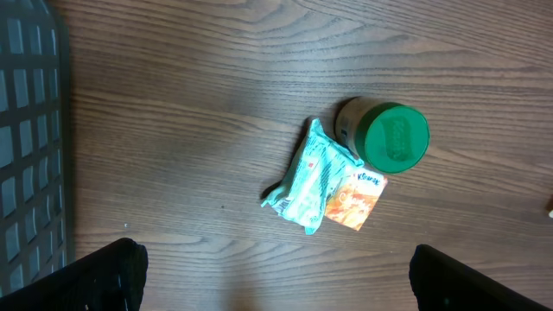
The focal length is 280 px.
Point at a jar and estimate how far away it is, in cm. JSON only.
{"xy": [381, 129], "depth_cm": 25.3}
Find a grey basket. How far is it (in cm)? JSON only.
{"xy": [35, 201], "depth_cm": 22.5}
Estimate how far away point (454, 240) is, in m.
0.41
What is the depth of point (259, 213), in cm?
35.7
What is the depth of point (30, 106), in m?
0.21
